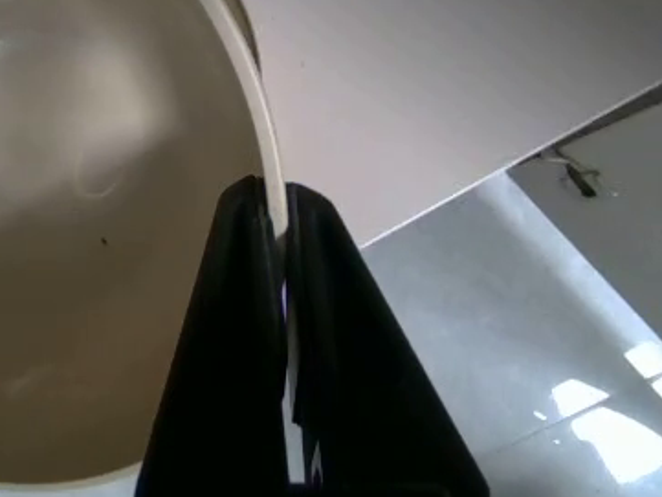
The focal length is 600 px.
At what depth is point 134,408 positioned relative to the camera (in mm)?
159

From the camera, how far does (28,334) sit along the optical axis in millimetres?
178

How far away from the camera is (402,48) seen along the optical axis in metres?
0.221

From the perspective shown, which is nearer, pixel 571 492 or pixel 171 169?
pixel 171 169

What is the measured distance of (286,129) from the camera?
22.5cm

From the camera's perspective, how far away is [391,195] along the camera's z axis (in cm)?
22.4

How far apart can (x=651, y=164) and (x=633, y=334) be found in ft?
1.184

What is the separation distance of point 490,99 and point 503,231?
406mm

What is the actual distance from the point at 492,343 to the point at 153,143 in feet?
1.637

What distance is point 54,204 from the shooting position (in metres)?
0.185

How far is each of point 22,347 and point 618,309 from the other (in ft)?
1.842

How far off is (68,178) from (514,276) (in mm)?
499

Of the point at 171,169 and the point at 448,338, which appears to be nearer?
the point at 171,169

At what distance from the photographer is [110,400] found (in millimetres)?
163

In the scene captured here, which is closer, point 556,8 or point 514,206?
point 556,8

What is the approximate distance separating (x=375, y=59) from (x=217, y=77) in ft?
0.282

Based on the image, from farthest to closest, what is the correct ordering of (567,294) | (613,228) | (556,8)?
1. (567,294)
2. (613,228)
3. (556,8)

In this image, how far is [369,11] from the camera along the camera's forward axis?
221mm

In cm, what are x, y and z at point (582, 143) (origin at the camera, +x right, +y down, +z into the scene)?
(13.1, -5.6, 34.2)

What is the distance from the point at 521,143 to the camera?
22.0 centimetres

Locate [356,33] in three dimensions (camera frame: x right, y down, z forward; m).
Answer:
(0.009, -0.079, 0.221)

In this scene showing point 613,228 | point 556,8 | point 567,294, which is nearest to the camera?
point 556,8

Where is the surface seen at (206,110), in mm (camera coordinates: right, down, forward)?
(-34, -38, 161)
